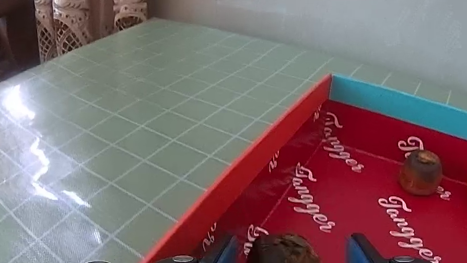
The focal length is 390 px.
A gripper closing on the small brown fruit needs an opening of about 30 mm.
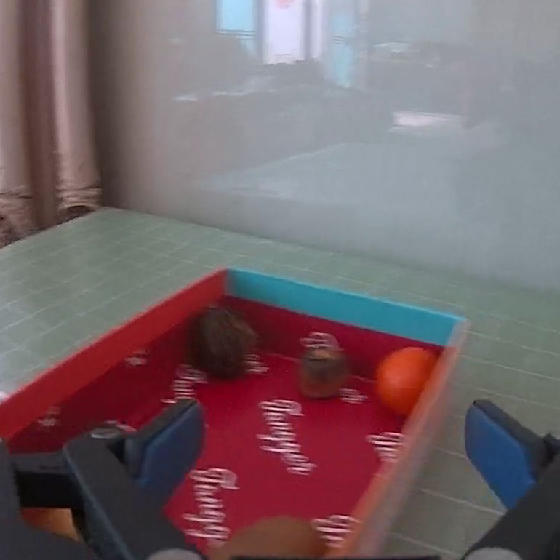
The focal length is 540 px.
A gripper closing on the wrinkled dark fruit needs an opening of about 48 mm.
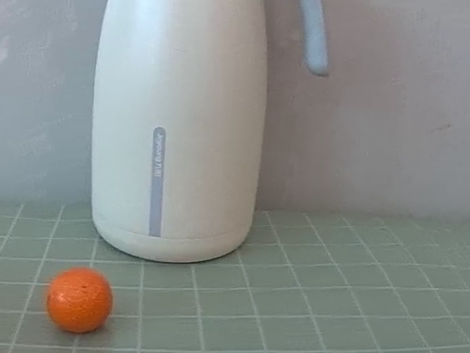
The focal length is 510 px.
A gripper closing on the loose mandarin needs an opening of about 39 mm.
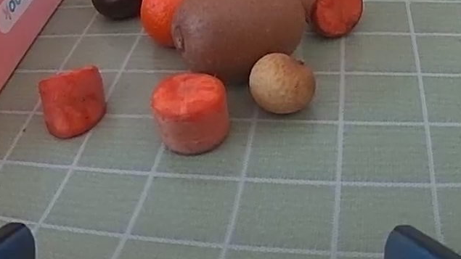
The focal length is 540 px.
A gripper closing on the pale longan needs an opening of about 28 mm.
